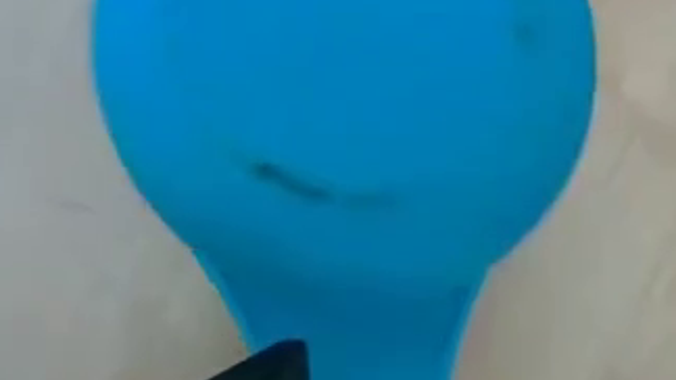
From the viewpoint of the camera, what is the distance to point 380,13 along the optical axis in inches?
3.92

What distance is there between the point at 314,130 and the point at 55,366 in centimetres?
8.8

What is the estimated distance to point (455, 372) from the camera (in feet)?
0.50

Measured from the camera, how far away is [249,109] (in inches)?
3.87

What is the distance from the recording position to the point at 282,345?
104mm

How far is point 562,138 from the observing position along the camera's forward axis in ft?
0.33

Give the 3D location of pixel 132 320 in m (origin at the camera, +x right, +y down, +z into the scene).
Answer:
(-0.043, 0.028, 0.152)

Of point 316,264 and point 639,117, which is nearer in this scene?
point 316,264

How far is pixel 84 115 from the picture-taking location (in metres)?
0.16

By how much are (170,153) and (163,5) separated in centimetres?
2.0

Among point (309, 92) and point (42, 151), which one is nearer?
point (309, 92)

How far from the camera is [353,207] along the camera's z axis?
0.10 m

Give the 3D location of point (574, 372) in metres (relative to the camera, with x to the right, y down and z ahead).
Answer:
(0.057, 0.044, 0.154)

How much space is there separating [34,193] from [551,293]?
0.12 meters

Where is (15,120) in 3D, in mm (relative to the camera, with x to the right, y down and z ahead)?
(-67, -14, 157)

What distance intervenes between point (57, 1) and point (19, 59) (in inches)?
0.59

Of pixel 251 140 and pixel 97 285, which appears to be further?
pixel 97 285

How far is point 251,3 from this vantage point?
99 mm

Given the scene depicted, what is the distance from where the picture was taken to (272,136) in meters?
0.10

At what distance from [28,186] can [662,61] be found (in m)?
0.15

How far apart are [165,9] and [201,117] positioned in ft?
0.05
